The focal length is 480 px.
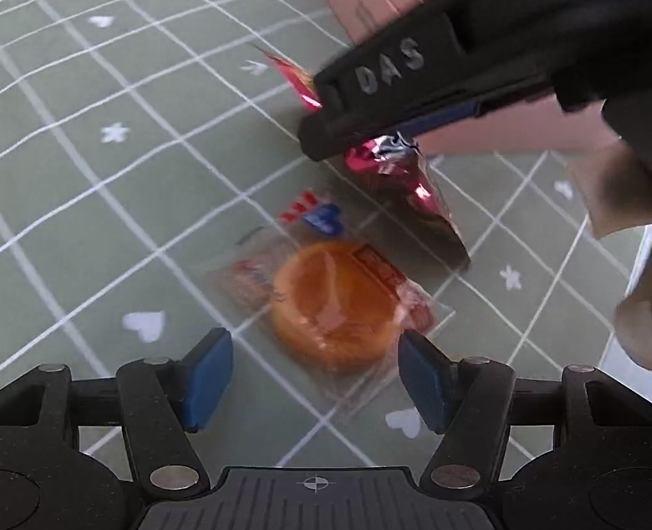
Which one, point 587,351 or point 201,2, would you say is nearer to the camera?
point 587,351

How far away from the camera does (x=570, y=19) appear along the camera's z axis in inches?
2.63

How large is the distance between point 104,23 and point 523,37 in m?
0.289

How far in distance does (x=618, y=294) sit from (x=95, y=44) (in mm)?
361

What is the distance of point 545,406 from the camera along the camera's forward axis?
91mm

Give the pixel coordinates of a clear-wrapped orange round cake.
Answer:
(332, 306)

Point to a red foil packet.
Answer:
(408, 192)

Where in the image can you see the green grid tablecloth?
[26, 160]

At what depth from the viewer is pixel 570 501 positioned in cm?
5.5

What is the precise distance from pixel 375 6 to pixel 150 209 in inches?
7.67

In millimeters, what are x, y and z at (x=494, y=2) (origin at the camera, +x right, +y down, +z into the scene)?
(31, -46, 73)

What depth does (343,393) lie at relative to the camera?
0.184 m

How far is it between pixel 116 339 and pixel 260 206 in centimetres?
9.1

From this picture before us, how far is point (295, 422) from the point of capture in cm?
17.3

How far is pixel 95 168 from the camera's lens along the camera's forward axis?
20.7 centimetres

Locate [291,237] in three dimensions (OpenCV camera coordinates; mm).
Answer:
(-15, -12, 214)

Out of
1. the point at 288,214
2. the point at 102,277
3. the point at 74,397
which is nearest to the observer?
the point at 74,397

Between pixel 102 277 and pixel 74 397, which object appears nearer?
pixel 74 397

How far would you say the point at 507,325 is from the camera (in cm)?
22.2

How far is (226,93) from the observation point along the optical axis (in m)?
0.254
